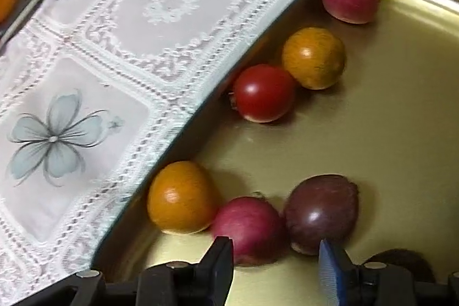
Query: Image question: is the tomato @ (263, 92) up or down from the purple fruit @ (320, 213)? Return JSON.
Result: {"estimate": "up"}
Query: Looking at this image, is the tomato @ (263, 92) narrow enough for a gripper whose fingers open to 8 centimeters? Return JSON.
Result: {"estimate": true}
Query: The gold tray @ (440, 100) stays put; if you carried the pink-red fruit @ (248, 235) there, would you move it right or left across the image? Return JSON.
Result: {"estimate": "right"}
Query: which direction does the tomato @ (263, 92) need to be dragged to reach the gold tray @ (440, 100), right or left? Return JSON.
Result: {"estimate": "right"}
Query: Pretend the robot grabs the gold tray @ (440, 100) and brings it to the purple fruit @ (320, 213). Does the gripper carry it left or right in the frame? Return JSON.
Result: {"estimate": "left"}
